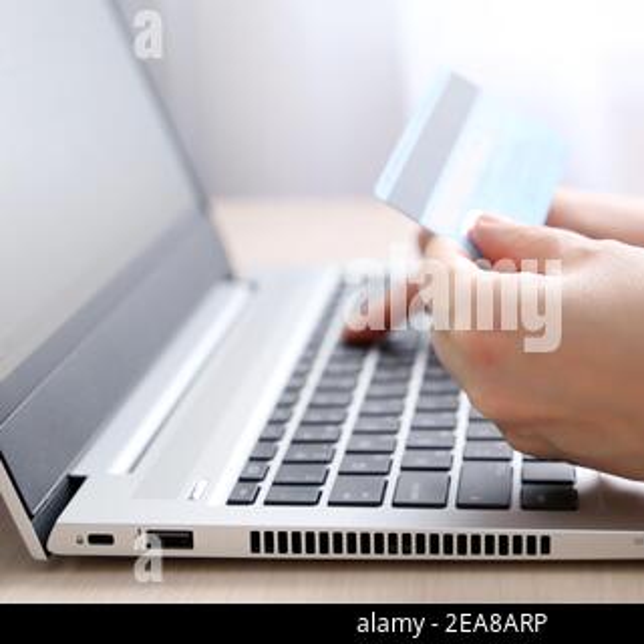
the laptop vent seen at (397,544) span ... 91 mm
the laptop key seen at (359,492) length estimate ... 17 mm
